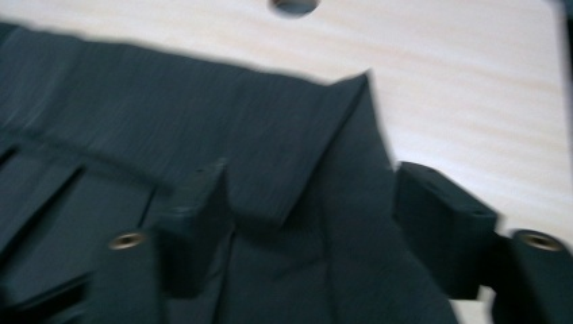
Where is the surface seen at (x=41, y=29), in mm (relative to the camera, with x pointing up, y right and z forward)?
(129, -235, 281)

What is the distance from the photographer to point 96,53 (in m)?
0.265

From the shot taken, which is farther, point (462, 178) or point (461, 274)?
point (462, 178)

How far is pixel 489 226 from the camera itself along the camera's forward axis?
6.6 centimetres

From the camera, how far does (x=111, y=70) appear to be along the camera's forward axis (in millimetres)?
256

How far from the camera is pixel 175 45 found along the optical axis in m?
0.268

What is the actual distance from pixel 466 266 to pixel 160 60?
26.8 cm

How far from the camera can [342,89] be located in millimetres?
229

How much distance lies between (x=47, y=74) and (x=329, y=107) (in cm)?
24.7

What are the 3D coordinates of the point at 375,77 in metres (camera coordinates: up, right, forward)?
(0.071, 0.074, 0.242)

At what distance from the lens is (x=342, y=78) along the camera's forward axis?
242mm

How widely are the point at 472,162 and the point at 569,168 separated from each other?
6.5 cm

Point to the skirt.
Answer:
[318, 168]

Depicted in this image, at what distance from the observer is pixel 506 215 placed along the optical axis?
7.58 inches

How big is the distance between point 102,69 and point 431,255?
0.950 ft

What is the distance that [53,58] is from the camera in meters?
0.262
